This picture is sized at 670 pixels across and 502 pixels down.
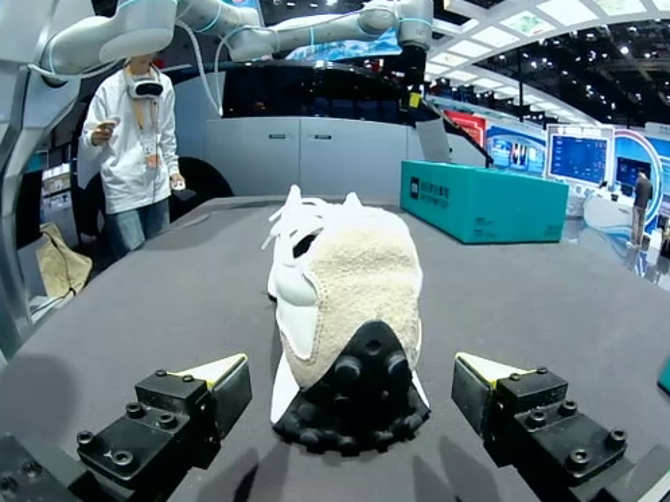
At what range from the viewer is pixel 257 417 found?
5.84 inches

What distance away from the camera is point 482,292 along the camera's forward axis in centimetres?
30.4

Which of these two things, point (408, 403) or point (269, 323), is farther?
point (269, 323)

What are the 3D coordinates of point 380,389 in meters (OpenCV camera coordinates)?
(0.018, 0.057, 0.106)

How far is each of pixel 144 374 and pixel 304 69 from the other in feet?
9.496

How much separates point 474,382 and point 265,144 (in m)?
2.682

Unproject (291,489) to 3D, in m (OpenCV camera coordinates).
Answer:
(-0.024, 0.117, 0.103)

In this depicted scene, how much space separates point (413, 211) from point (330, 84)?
234.4cm

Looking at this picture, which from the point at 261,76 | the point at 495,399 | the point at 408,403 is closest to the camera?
the point at 495,399

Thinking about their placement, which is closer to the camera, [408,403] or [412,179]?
[408,403]

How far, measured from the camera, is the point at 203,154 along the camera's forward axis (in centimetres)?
237.4

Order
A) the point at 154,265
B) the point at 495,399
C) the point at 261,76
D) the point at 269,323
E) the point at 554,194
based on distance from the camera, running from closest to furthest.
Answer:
the point at 495,399, the point at 269,323, the point at 154,265, the point at 554,194, the point at 261,76

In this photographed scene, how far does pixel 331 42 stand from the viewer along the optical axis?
0.669m

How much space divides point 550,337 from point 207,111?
9.410 feet

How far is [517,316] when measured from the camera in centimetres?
24.9

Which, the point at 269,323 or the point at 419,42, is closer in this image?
the point at 269,323

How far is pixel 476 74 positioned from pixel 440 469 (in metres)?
7.586

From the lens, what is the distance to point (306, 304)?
0.384 ft

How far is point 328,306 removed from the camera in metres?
0.107

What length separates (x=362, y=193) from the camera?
2.763 meters

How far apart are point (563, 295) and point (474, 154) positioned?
9.990ft

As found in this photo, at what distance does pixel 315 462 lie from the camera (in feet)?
0.395

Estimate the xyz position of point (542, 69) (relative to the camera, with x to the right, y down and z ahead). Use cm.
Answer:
(481.4, -439.0, 435.7)
